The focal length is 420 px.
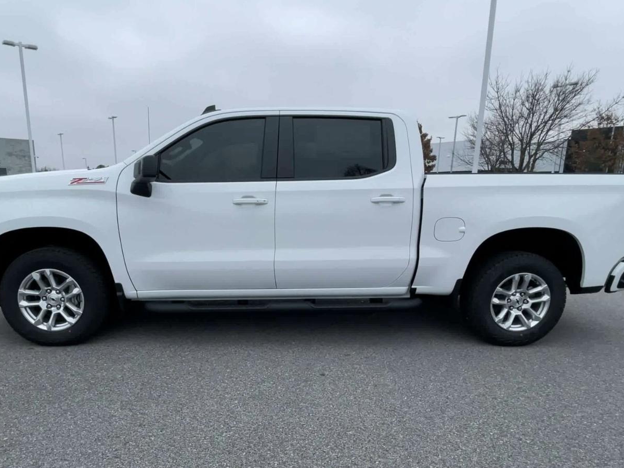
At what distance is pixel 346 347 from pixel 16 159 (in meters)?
55.8

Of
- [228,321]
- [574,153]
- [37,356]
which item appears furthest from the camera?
[574,153]

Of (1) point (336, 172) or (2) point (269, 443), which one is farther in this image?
(1) point (336, 172)

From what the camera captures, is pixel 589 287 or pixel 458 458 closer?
pixel 458 458

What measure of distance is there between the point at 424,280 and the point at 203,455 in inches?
86.1

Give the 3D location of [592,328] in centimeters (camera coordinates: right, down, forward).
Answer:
(276, 93, 421)

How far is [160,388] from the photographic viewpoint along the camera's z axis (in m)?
2.83

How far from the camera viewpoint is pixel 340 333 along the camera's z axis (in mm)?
3909

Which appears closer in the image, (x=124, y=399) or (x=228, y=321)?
(x=124, y=399)

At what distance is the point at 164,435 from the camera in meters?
2.33

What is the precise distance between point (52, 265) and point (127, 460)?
6.28 ft

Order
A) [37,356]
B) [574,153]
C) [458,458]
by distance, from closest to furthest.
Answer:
[458,458] → [37,356] → [574,153]

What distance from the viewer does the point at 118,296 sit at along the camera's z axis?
11.2ft

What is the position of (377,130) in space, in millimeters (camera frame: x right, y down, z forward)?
(559, -890, 3584)

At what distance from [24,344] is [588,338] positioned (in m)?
5.07

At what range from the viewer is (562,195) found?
3.47m

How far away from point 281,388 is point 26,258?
2.34 metres

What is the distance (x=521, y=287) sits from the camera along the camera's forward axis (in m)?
3.64

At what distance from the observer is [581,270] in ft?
12.0

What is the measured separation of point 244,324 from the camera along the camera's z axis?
4.08 metres

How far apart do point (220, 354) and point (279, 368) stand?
0.55 meters

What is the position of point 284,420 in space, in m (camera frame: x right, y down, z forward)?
(-0.17, 1.12, 2.50)

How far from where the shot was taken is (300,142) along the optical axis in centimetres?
349
